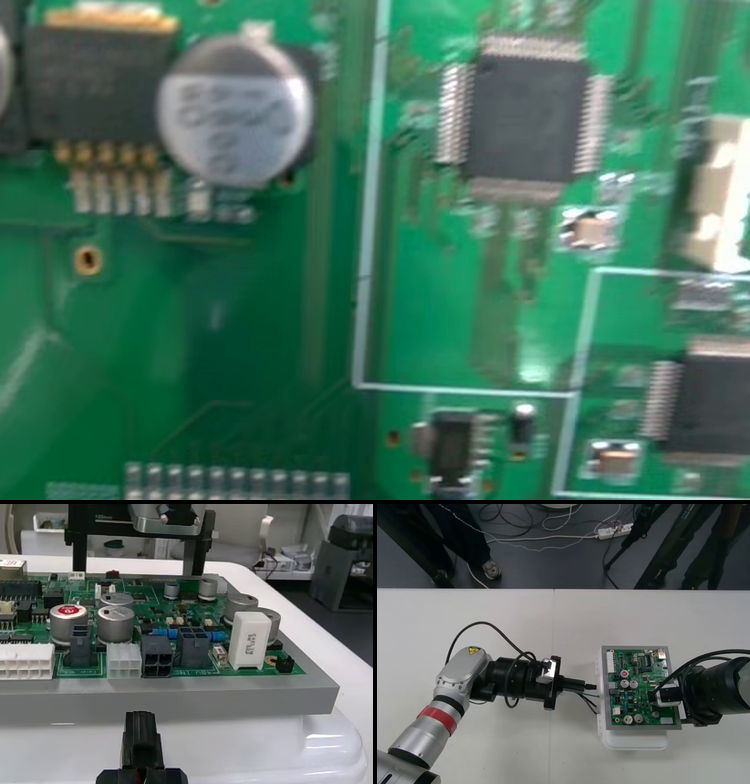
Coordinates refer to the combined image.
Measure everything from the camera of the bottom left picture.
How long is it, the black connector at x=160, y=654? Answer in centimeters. 1.9 centimeters.
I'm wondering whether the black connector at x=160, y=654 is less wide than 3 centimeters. Yes.
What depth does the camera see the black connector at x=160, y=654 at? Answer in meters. 0.154 meters.
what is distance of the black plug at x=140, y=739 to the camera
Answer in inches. 4.6 inches.
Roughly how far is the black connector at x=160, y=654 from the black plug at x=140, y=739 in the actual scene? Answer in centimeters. 4.4 centimeters.
